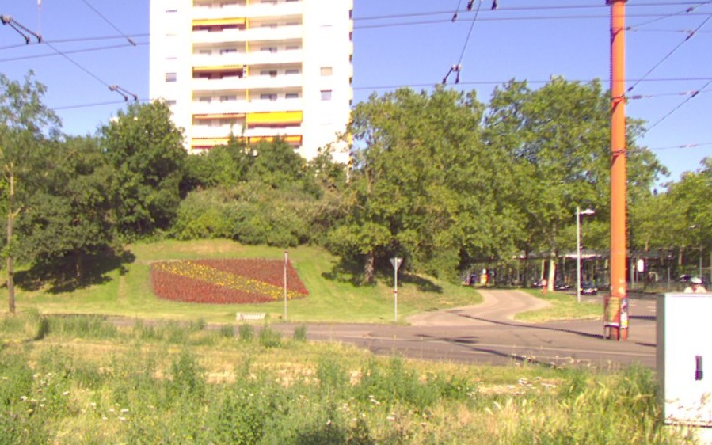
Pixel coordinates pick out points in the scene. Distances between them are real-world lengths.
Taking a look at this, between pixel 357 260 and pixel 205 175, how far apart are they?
44.1ft

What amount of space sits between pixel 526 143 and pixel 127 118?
127 ft

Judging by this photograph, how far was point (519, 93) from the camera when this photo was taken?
259ft

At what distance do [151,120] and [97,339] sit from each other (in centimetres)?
3510

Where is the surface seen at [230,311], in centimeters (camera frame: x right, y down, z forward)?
(-636, 442, 3995)

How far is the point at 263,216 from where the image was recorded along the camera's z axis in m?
53.9

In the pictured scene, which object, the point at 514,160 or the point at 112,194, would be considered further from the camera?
the point at 514,160

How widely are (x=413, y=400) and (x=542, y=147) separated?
69698 mm

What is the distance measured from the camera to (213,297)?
43032 mm

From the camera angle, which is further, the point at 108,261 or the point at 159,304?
the point at 108,261

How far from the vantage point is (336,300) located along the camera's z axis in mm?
45398

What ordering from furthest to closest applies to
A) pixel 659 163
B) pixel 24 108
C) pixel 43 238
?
pixel 659 163 → pixel 43 238 → pixel 24 108

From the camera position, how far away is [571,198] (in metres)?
72.8

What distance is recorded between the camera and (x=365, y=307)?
44.3 m

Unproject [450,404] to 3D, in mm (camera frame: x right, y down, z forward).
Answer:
(1057, 2056, 9467)

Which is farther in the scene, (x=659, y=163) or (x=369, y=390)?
(x=659, y=163)

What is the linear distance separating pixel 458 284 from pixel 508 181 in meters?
11.5

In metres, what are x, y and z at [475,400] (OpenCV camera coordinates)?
(1.42, 2.12, 10.10)

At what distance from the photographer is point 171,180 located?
172ft

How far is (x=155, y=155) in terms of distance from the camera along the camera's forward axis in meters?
50.2

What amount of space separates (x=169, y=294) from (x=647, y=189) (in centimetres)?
5011

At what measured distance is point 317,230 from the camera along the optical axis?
54670mm

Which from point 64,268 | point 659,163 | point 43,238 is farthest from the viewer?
point 659,163
